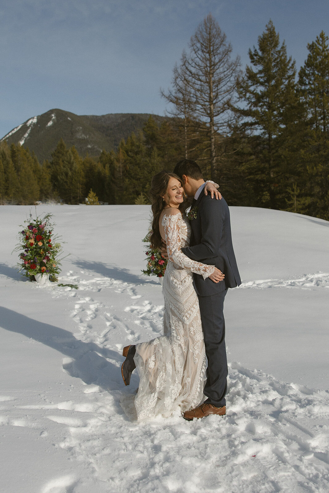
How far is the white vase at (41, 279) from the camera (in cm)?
669.1
